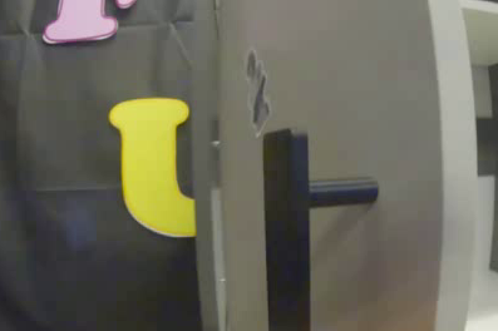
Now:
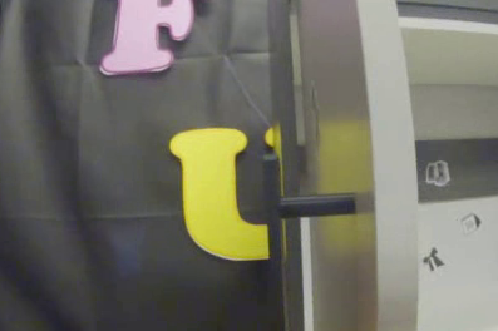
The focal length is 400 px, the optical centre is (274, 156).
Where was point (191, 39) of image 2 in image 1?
[136, 7]
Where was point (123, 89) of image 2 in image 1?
[65, 58]
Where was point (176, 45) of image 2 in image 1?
[121, 13]
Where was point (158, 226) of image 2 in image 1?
[97, 199]
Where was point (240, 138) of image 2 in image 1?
[181, 108]
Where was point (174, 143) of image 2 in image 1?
[115, 113]
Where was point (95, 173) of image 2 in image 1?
[34, 146]
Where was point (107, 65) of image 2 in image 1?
[50, 34]
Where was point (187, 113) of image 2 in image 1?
[129, 82]
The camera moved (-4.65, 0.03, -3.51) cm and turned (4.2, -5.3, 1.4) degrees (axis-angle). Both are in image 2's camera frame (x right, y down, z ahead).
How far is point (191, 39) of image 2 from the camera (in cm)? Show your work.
Match in image 1: (136, 7)
Lens distortion: too large to triangulate
Depth ≈ 92.8 cm
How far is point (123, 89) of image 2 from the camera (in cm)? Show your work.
Match in image 1: (65, 58)
Lens distortion: too large to triangulate
Depth ≈ 90.1 cm
